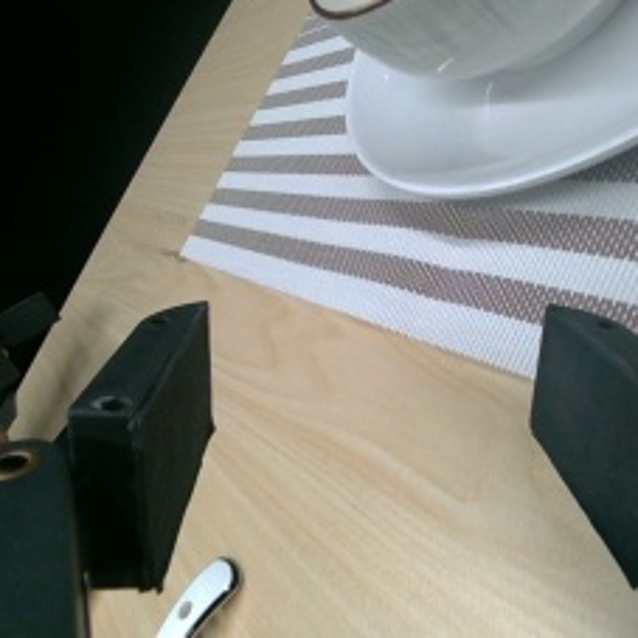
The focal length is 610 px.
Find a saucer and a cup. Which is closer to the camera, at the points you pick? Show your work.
Saucer: pixel (479, 139), depth ≈ 20.4 cm
Cup: pixel (448, 21), depth ≈ 15.7 cm
Compare the depths: 15.7 < 20.4
Answer: cup
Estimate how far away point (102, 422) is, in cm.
6.8
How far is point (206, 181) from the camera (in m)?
0.400
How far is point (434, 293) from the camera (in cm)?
20.1
